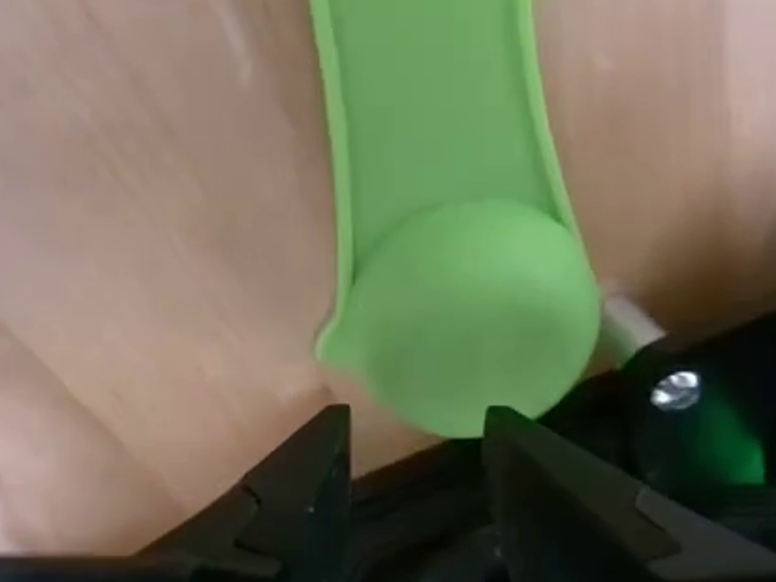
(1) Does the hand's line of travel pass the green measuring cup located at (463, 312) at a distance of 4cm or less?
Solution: Yes.
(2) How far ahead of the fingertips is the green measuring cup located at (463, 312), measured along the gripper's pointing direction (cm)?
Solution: 1.7
